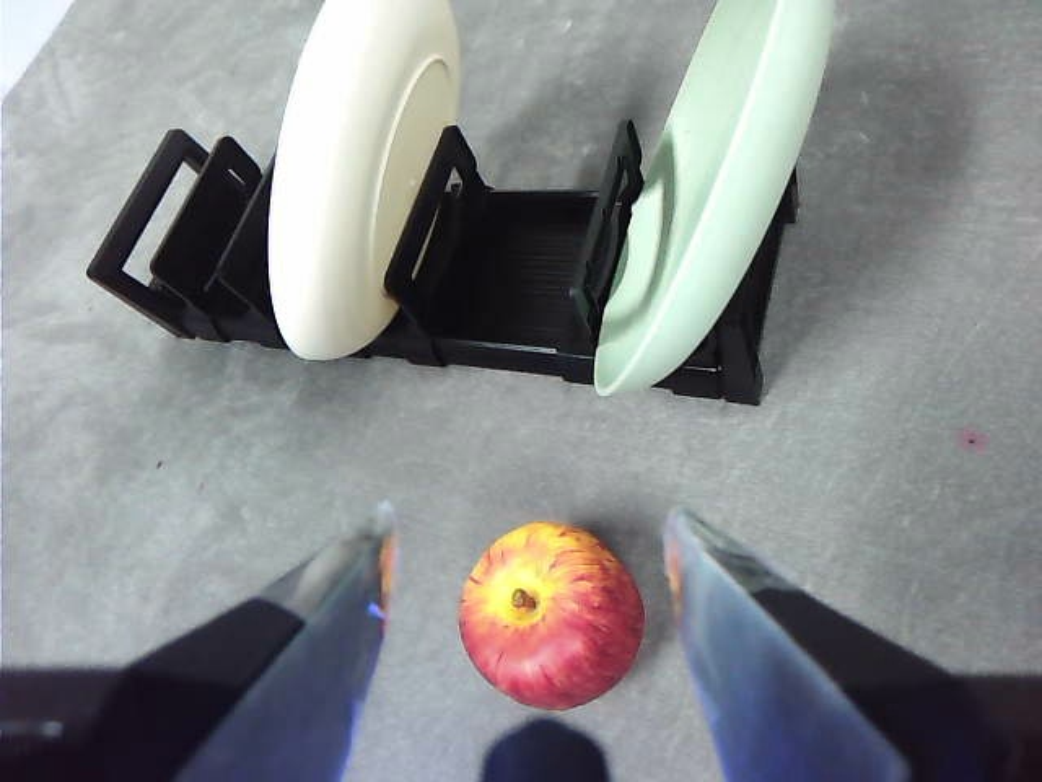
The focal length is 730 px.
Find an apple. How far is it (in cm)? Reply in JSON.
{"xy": [552, 613], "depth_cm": 27.4}
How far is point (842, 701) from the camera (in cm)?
7.5
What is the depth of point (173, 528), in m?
0.44
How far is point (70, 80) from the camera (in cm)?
76.4
